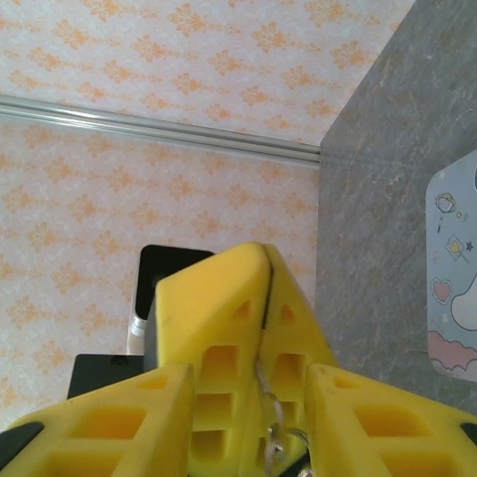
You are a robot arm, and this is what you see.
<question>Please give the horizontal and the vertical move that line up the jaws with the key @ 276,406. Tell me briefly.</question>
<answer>Slide 0.2 in to the right and 0.3 in down.</answer>
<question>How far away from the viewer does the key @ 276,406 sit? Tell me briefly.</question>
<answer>About 3.8 in from the camera.</answer>
